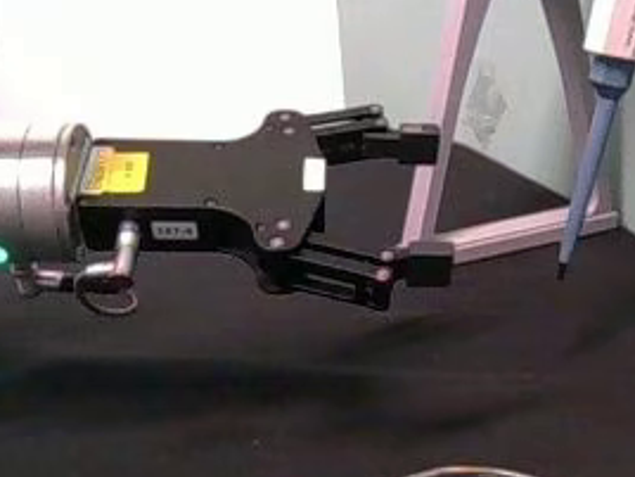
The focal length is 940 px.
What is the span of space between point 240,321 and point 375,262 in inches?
8.30

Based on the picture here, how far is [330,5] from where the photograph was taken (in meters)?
1.131

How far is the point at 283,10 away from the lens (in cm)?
112.0

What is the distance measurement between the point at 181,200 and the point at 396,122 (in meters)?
0.670

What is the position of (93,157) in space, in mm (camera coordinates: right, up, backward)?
(-89, 32, -394)

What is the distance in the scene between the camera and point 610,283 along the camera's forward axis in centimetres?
56.7

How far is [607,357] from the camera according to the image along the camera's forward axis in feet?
1.579

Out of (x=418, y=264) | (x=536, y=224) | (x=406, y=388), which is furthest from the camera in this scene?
(x=536, y=224)

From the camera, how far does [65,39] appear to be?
1074 mm

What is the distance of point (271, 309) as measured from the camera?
56.9 cm

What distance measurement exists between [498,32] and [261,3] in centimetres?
40.3

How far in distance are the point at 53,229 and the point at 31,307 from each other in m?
0.239

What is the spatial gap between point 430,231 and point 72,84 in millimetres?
617

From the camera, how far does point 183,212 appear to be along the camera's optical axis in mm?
376

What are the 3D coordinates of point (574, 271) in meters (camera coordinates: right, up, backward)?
(0.166, -0.021, -0.587)

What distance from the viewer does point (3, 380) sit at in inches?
20.25

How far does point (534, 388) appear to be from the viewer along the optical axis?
0.459 m

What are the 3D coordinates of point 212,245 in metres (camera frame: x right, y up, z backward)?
(-0.041, -0.004, -0.386)

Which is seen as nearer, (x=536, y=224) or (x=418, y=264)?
(x=418, y=264)

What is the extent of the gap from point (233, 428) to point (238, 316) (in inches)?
4.88

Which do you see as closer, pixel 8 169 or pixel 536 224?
pixel 8 169

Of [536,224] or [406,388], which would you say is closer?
[406,388]

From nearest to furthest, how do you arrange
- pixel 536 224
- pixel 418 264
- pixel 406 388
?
pixel 418 264 → pixel 406 388 → pixel 536 224
